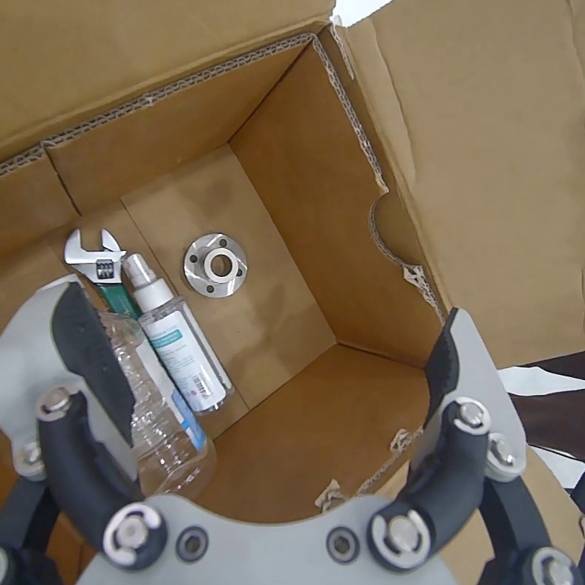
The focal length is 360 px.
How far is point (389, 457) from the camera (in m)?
0.222
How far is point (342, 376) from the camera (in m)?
0.313
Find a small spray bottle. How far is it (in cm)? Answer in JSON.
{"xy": [177, 345], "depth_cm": 26.6}
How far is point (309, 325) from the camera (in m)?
0.352
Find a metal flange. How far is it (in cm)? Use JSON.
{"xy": [214, 265], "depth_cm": 30.1}
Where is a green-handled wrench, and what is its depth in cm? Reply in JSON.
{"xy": [95, 259], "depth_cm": 26.1}
